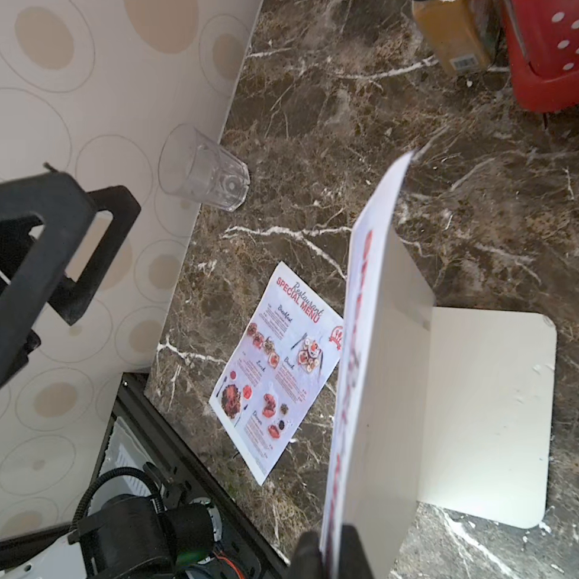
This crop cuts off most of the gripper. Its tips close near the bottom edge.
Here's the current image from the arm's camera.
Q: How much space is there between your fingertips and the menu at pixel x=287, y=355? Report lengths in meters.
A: 0.368 meters from the fingertips.
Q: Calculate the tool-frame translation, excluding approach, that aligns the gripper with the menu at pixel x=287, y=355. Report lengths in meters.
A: Move 0.048 meters left and 0.149 meters down.
